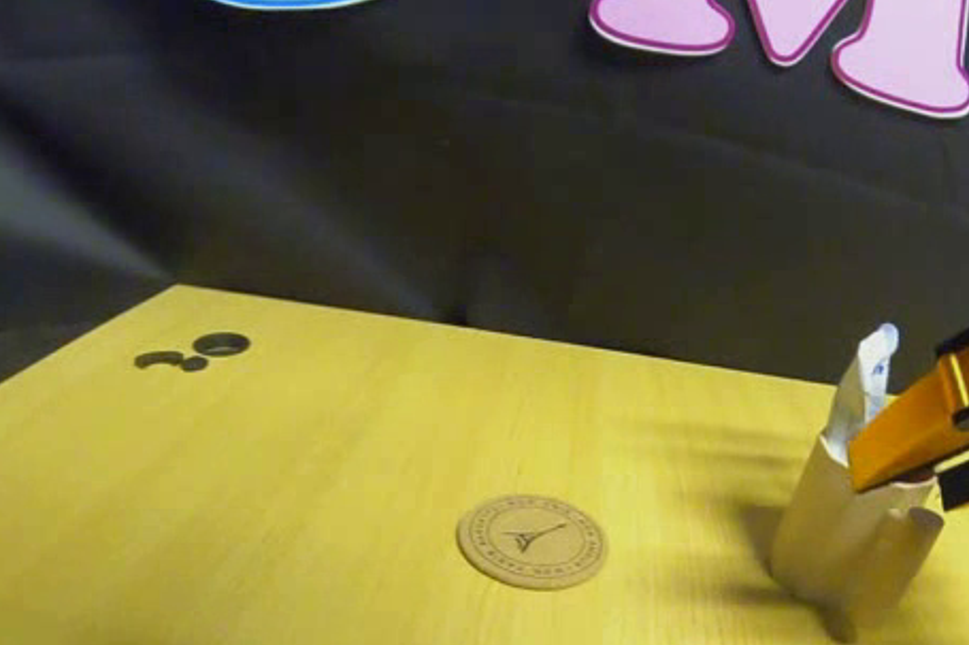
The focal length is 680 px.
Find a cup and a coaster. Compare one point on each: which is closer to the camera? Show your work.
Cup: at (842, 548), depth ≈ 32.6 cm
Coaster: at (531, 541), depth ≈ 38.9 cm
Comparison: 32.6 < 38.9
Closer to the camera: cup
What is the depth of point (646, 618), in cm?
33.5
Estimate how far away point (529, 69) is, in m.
0.508
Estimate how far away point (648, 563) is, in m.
0.382
